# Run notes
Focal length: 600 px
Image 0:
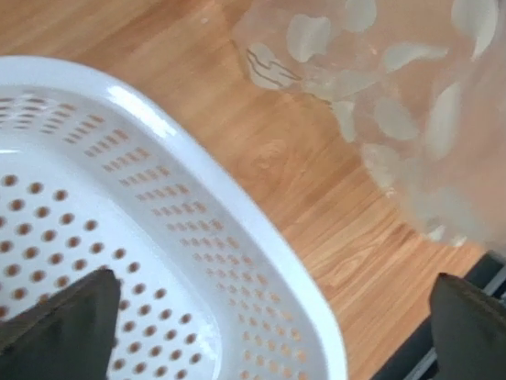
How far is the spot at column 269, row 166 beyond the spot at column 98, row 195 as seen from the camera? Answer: 1.8 inches.
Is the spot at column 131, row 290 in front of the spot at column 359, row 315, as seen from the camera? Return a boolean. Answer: True
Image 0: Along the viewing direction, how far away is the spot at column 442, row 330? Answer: 5.4 inches.
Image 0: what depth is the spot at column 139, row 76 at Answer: 12.7 inches.
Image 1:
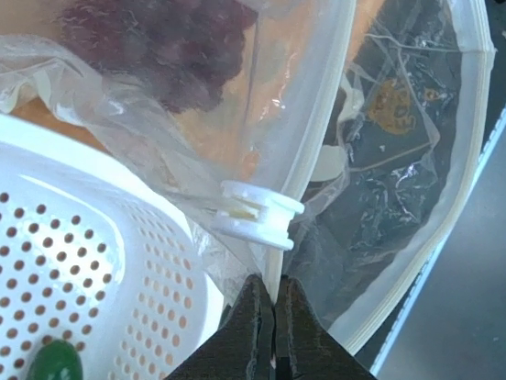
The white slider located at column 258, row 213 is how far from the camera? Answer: 5.3 inches.
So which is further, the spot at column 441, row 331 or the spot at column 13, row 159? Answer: The spot at column 441, row 331.
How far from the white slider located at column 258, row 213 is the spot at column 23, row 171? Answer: 9.8 inches.
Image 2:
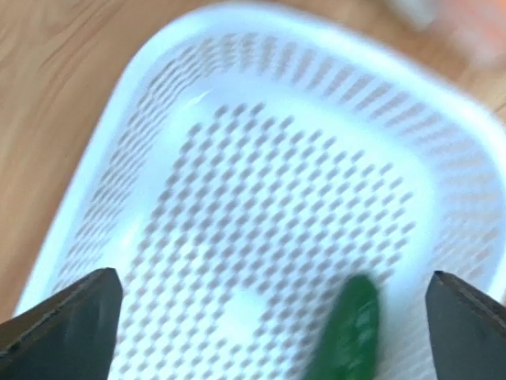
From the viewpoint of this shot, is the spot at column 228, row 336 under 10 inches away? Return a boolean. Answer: False
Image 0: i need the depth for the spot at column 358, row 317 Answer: 15.4 inches.
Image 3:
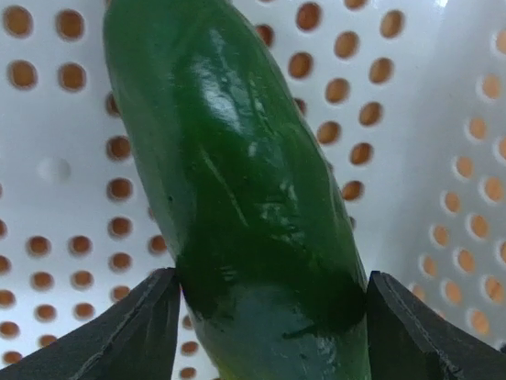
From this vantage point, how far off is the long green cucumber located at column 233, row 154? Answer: 4.5 inches.
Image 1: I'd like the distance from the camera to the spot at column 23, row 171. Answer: 13.6 inches.
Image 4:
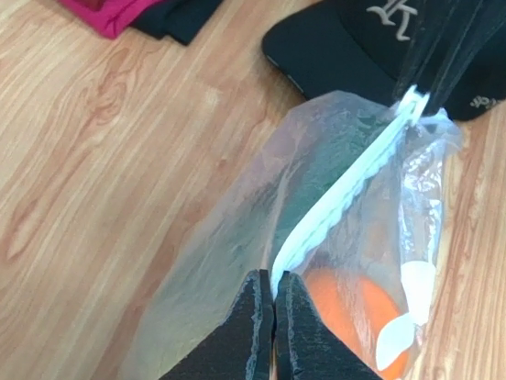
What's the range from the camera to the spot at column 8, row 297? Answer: 15.1 inches.
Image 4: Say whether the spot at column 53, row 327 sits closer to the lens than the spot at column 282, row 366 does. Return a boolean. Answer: False
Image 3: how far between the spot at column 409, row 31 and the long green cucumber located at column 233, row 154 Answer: 2.5 inches.
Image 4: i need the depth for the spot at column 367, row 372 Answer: 3.3 inches.
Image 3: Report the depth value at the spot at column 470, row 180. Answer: 6.1 inches.
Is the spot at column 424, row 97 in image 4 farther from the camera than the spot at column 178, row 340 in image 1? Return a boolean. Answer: False
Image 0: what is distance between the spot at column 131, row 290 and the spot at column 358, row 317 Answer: 6.2 inches.
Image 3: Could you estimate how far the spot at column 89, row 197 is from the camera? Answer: 6.2 inches.
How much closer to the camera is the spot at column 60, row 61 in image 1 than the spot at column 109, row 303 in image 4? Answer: 3.3 inches.
